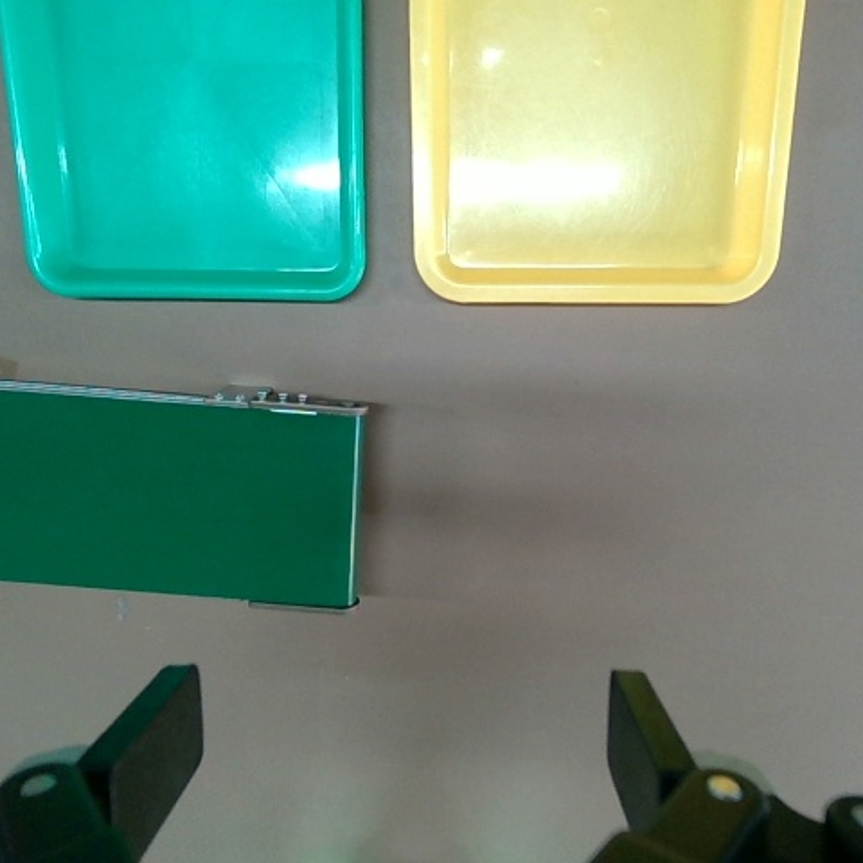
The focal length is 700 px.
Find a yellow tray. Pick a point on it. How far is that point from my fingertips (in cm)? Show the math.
Where the fingertips would meet: pixel (411, 687), depth ≈ 16.4 cm
Yellow tray: pixel (603, 142), depth ≈ 50.9 cm
Ahead = object depth − fingertip depth = 50.9 − 16.4 = 34.5 cm
Right of the fingertips ≈ 11.8 cm
Down from the fingertips ≈ -27.4 cm
Straight-line distance = √(ahead² + right² + down²) = √(34.5² + 11.8² + (-27.4)²) = 45.6 cm
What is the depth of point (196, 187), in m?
0.523
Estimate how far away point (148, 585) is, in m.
0.522
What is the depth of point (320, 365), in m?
0.551
